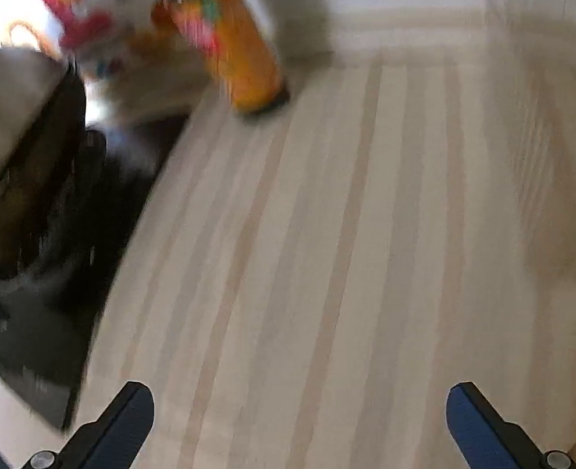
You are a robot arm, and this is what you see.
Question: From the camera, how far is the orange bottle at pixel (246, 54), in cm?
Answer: It's about 30.2 centimeters away.

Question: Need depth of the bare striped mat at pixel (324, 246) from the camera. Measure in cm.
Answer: The camera is 24.9 centimeters from the bare striped mat at pixel (324, 246).

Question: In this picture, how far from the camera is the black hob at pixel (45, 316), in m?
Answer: It's about 0.333 meters away.

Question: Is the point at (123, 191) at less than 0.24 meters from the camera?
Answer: no

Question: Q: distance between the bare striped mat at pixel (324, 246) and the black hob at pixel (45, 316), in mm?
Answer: Just about 325 millimeters.

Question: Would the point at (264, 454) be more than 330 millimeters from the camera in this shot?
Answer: no

